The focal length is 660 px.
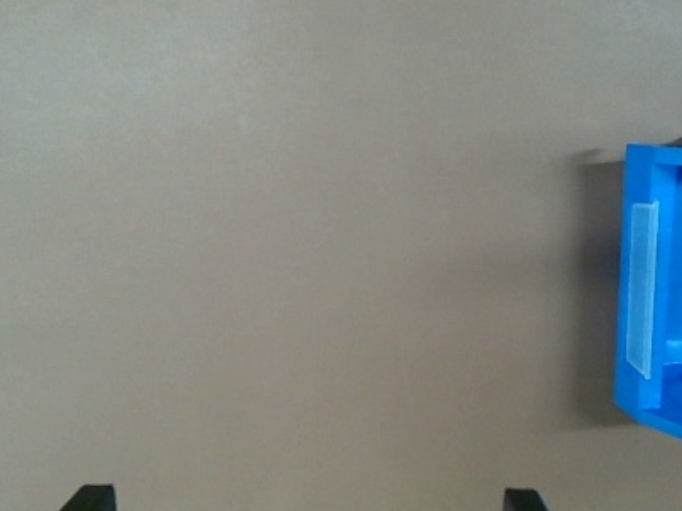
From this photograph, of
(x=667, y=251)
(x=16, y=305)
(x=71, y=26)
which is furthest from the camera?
(x=16, y=305)

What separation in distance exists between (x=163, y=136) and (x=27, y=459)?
364 mm

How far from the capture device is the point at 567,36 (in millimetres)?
547

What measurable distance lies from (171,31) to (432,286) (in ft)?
1.04

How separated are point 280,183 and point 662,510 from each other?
0.51m

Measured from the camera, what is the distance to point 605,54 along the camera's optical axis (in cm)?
54.9

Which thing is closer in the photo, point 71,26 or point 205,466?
point 71,26

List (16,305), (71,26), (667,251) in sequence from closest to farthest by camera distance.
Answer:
(667,251) < (71,26) < (16,305)

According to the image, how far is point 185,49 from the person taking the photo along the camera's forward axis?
0.56m

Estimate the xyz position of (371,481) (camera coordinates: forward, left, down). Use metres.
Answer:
(0.655, -0.031, 0.229)

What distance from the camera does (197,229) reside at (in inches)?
23.61

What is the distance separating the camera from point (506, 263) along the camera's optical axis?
23.46 inches

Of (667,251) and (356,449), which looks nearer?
(667,251)

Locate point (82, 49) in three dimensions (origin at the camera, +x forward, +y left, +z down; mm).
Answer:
(567, 221, -175)

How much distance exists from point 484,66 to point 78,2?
345 mm

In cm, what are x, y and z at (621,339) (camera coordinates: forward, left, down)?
(57.6, -25.0, 7.5)

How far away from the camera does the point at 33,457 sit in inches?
26.16

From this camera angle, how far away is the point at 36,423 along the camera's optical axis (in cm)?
65.5

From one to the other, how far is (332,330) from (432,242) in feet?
0.41

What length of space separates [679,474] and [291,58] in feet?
1.80

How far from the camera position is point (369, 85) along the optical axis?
563 mm

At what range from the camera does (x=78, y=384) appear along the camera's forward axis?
64.3cm

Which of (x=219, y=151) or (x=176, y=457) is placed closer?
(x=219, y=151)
